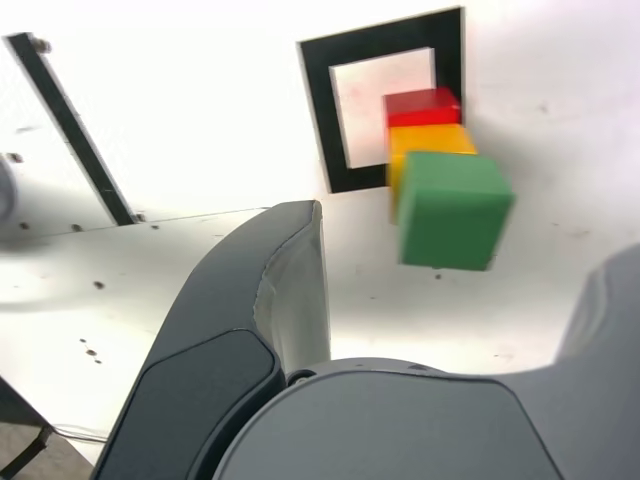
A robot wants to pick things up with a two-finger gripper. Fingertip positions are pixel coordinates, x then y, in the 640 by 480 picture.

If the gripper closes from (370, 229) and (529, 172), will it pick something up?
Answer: Yes

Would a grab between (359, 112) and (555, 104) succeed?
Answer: No

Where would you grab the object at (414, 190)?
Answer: [[359, 198], [529, 198]]

